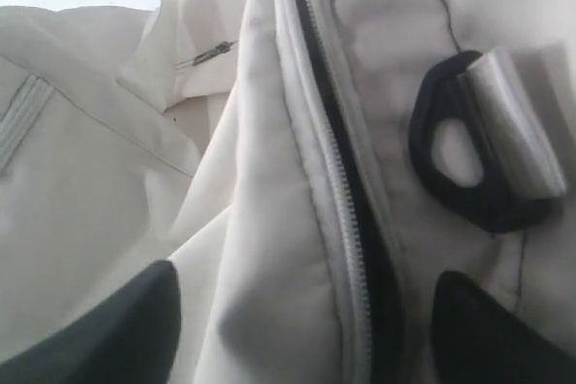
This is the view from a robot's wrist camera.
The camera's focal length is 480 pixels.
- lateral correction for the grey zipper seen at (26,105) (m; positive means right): -0.162
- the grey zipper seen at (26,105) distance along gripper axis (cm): 17.8
